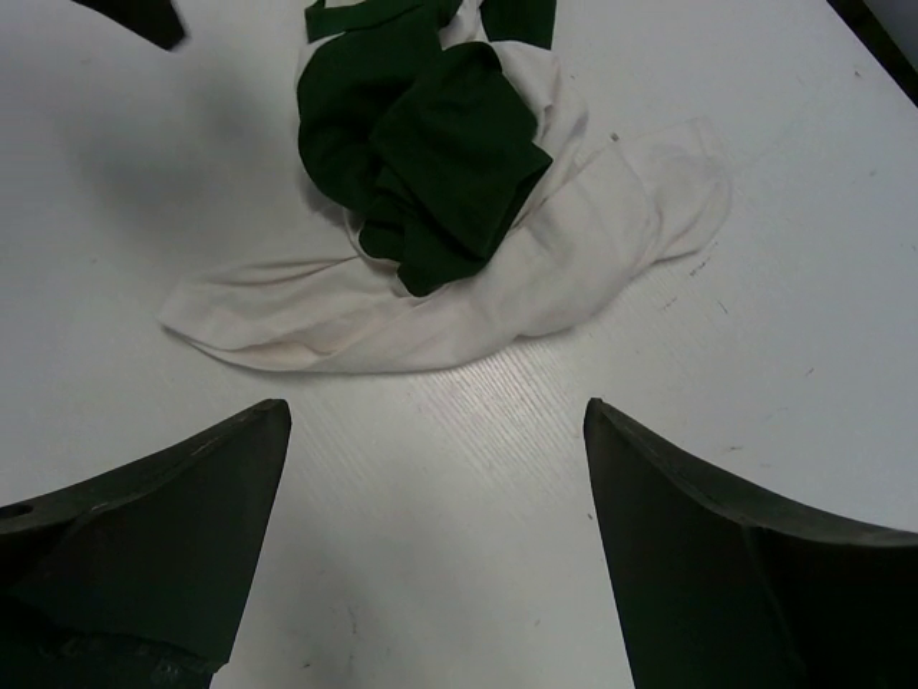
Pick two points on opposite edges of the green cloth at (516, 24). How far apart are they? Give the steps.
Actual span ≈ 5.2 cm
Edges: (484, 24), (554, 24)
Apparent span = 554 - 484 = 70 px
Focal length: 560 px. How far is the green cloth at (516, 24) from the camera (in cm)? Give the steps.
Distance = focal length · actual span / apparent span = 560 · 5.2 / 70 = 41.6 cm
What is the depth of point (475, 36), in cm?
39.3
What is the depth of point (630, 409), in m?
0.377
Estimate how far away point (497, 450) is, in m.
0.365
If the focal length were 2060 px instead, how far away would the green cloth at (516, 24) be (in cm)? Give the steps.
Distance = focal length · actual span / apparent span = 2060 · 5.2 / 70 = 153.0 cm
